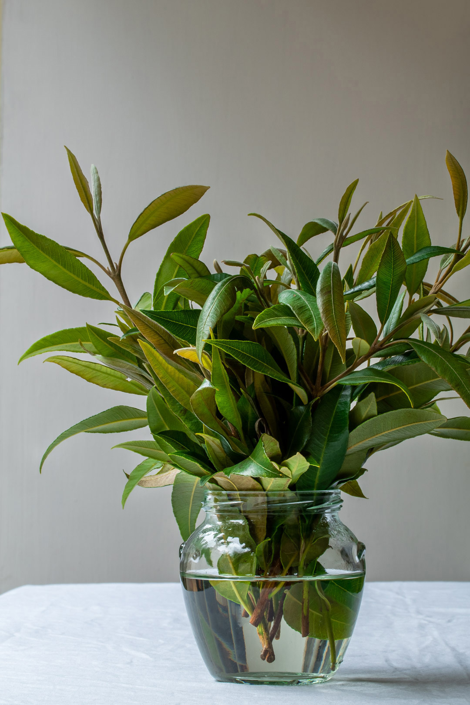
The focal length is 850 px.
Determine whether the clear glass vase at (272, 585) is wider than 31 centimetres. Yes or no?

no

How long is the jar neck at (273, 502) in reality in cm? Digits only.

9.9

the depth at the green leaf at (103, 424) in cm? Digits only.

69.6

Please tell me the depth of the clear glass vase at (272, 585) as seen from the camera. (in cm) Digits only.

59.5

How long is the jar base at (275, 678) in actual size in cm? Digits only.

8.7

